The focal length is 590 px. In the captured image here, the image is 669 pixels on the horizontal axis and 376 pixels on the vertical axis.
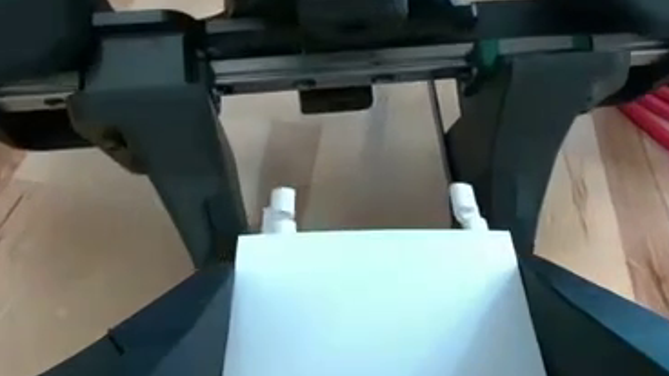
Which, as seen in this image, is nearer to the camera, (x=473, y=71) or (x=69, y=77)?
(x=69, y=77)

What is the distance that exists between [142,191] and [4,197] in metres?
0.040

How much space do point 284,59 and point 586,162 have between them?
104mm

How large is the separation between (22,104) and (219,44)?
0.147ft

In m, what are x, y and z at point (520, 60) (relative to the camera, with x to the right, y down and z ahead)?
(0.042, -0.029, 0.132)

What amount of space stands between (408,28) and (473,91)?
0.086ft

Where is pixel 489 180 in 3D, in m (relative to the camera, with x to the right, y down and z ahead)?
(0.038, -0.002, 0.143)

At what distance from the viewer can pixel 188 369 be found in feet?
0.238

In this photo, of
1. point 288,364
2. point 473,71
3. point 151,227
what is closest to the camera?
point 288,364

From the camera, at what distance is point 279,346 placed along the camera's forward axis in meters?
0.089

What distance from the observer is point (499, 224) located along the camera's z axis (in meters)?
0.143

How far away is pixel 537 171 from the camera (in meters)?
0.143

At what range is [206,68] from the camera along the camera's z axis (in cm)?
13.3

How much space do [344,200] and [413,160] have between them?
0.027 m

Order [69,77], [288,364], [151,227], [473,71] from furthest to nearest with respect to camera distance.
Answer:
[151,227], [473,71], [69,77], [288,364]

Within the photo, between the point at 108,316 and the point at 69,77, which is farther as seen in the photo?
the point at 108,316

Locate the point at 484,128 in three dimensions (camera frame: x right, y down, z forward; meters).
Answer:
(0.037, -0.015, 0.145)

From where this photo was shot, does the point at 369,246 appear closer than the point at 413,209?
Yes

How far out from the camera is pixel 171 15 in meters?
0.129

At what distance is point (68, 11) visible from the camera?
116 mm

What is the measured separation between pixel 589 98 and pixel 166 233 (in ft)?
0.380

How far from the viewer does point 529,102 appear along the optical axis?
0.446 ft

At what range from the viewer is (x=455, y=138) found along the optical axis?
0.549ft
